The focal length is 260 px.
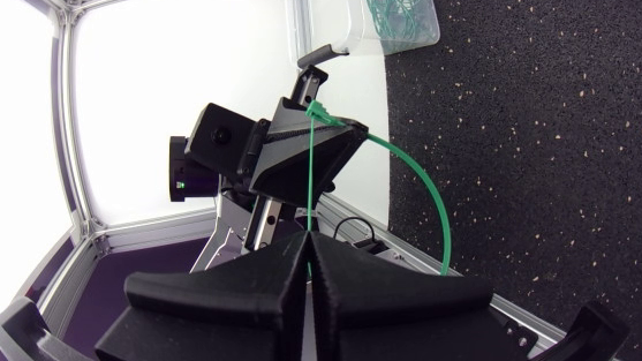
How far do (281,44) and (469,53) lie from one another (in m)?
0.603

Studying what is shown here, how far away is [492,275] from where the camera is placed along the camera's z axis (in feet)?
1.012

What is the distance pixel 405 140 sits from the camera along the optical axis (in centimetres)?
44.5

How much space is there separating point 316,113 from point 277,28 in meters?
0.741

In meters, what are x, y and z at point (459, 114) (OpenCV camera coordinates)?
(0.197, -0.091, 0.326)

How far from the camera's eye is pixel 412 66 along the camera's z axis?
383 millimetres

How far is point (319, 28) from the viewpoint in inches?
15.11

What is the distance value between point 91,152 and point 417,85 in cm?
84.7

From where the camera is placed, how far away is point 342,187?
2.351 feet

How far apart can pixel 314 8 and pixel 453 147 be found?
0.316 metres

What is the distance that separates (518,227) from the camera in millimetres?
266

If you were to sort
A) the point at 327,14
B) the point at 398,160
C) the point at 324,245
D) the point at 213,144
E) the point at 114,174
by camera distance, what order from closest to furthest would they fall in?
the point at 324,245
the point at 213,144
the point at 327,14
the point at 398,160
the point at 114,174

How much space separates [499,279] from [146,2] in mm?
1032

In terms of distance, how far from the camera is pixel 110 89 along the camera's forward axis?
0.531m

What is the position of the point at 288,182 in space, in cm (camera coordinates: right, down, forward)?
(-2.1, 0.2, 16.8)

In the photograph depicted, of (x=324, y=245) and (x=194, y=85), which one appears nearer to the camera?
(x=324, y=245)

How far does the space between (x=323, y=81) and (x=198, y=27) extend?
0.631 meters

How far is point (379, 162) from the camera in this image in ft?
1.764

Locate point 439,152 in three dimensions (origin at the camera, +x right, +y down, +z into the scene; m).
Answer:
(0.185, -0.041, 0.378)

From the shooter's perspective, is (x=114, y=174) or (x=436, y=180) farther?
(x=114, y=174)

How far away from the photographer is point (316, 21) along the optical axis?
379 millimetres

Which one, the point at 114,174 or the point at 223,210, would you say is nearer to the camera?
the point at 223,210

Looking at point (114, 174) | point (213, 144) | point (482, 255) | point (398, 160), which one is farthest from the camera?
point (114, 174)
